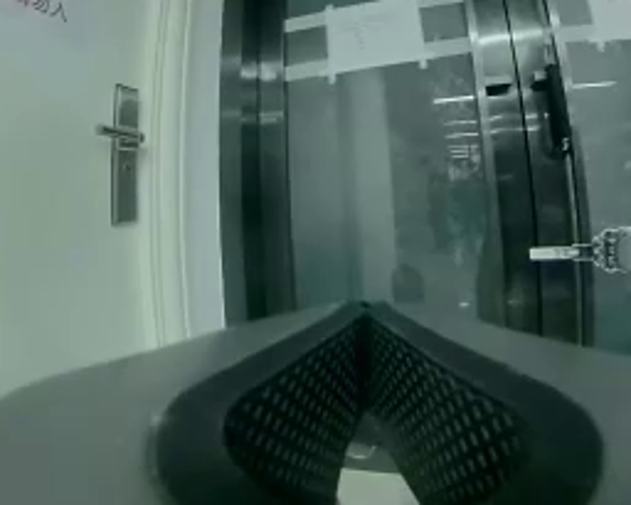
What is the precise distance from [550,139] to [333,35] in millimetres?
756

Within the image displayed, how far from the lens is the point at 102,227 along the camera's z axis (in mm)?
799

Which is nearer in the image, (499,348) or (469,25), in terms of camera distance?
(499,348)

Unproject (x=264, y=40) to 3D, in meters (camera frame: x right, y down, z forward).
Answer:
(-0.192, -0.707, 1.122)

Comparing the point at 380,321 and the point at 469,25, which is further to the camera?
the point at 469,25

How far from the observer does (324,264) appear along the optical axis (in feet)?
4.02

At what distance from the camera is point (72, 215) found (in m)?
0.72

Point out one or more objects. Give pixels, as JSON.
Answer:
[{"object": "small silver key", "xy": [560, 252]}]

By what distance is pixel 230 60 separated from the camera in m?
1.06

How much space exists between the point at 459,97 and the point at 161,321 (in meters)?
1.03

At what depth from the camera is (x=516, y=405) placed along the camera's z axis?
0.215 feet

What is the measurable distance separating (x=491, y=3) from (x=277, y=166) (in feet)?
2.83

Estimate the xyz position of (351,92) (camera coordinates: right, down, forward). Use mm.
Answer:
(106, -494, 1074)

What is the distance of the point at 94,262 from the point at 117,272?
7.0 cm

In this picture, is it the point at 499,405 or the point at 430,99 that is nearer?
the point at 499,405

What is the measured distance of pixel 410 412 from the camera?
9.6cm

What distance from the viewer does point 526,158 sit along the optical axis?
3.025ft

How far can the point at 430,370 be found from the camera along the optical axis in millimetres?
86
